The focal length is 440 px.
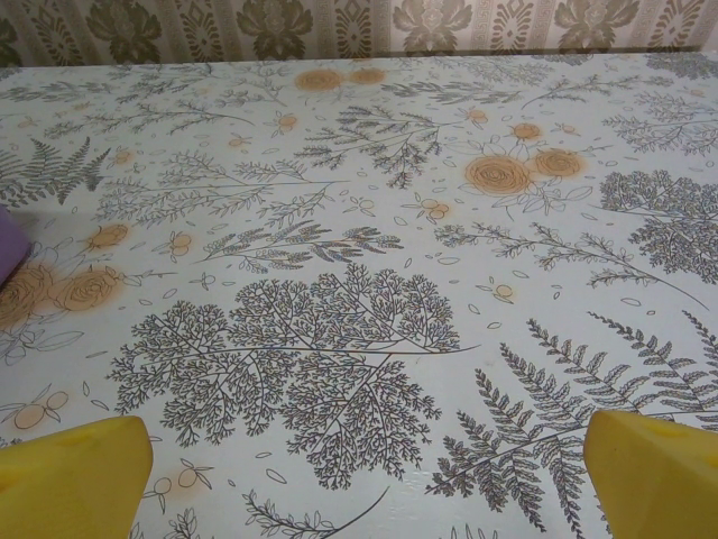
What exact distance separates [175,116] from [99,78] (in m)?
0.115

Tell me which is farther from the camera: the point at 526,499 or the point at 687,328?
the point at 687,328

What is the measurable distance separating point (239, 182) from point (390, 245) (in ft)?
0.364

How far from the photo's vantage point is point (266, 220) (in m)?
0.254

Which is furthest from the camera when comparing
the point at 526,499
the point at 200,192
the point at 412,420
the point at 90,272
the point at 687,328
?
the point at 200,192

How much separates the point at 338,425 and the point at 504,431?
6.5cm

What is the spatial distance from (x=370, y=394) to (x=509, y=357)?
0.063 meters

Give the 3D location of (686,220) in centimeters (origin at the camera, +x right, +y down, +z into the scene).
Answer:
(18.1, -2.7, 24.2)

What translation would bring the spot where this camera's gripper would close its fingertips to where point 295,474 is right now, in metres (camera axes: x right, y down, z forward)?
(-0.026, 0.041, 0.069)

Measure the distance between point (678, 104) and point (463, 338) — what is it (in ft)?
0.892

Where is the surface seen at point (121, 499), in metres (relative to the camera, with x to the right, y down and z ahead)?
(-0.047, 0.044, 0.084)

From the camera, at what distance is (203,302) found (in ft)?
0.710

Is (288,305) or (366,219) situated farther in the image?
(366,219)

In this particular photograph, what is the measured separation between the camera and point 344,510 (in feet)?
0.503

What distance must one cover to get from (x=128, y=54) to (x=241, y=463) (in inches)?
16.56

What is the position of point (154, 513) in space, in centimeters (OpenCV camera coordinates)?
(-7.4, 8.7, 15.5)

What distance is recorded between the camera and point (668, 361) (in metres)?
0.186

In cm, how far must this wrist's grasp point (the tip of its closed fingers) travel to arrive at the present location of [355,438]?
8.2

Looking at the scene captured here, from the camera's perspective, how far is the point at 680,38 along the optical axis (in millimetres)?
390

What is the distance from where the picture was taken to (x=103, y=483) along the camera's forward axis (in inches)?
3.09

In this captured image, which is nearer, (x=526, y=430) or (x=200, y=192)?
(x=526, y=430)

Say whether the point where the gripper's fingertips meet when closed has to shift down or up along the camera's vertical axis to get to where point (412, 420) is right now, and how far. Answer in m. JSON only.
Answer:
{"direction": "down", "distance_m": 0.024}

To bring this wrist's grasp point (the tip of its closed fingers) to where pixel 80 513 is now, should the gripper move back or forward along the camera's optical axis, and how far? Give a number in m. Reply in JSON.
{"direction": "back", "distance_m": 0.021}

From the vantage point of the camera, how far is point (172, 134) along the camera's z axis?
32.0 centimetres

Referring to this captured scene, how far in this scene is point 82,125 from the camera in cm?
33.4

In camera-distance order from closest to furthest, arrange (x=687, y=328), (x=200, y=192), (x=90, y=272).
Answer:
(x=687, y=328) → (x=90, y=272) → (x=200, y=192)

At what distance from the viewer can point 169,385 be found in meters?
0.187
